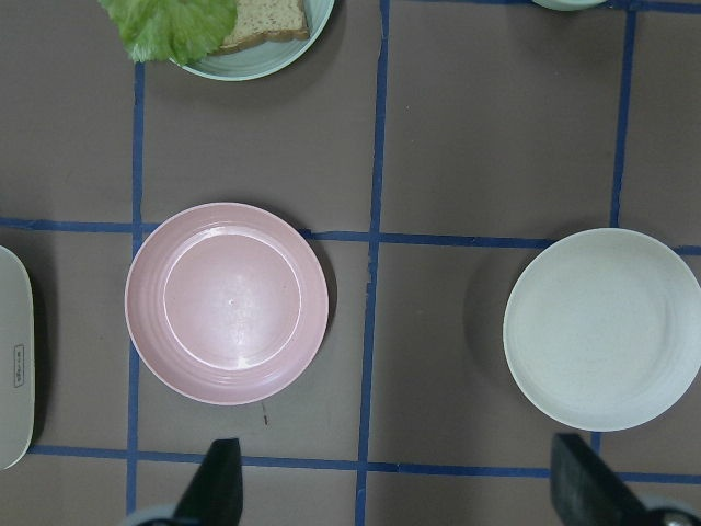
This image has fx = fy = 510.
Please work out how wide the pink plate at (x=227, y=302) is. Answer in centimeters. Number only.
20.2
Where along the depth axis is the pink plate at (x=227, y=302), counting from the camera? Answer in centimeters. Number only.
52.4
